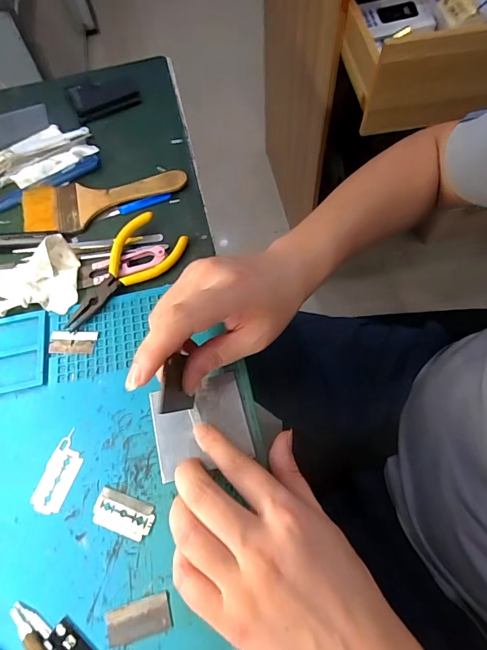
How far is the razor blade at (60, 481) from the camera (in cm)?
27.3
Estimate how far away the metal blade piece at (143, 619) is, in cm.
23.5
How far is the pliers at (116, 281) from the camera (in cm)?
34.2
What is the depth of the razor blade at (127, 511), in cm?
26.1
